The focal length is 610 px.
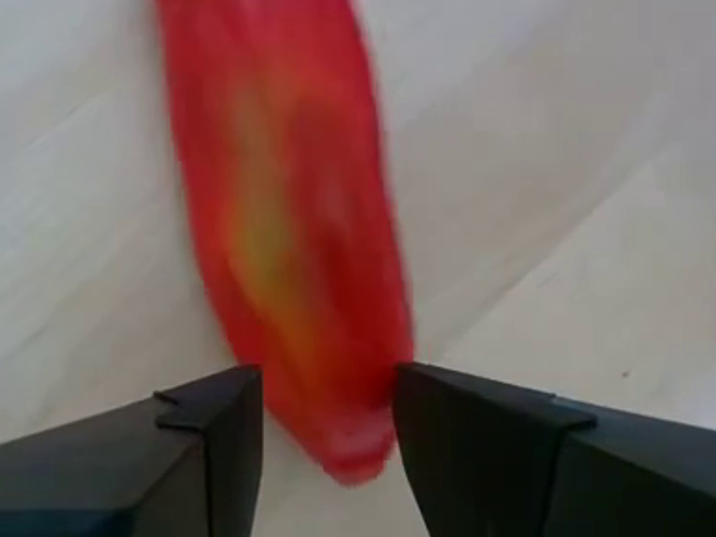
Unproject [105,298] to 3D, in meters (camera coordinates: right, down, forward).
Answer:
(-0.051, 0.006, 0.115)

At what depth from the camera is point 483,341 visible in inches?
5.80

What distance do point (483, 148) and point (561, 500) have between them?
0.103m

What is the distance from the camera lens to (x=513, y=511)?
0.227 ft

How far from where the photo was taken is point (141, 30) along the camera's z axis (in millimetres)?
122

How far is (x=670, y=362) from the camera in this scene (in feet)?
0.553

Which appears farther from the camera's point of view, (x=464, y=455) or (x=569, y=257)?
(x=569, y=257)

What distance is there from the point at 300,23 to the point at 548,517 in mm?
96

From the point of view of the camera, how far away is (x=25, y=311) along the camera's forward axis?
4.29 inches

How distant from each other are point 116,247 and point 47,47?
42 millimetres

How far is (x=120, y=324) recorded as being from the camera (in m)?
0.116

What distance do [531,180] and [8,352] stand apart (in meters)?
0.125

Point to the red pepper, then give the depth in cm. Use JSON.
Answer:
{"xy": [283, 195], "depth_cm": 11.7}

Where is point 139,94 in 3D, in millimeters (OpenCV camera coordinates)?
(-45, -36, 121)

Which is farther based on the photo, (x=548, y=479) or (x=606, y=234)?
(x=606, y=234)

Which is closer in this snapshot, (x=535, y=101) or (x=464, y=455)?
(x=464, y=455)

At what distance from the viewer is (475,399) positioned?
0.083m

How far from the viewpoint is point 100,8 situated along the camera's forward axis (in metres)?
0.119
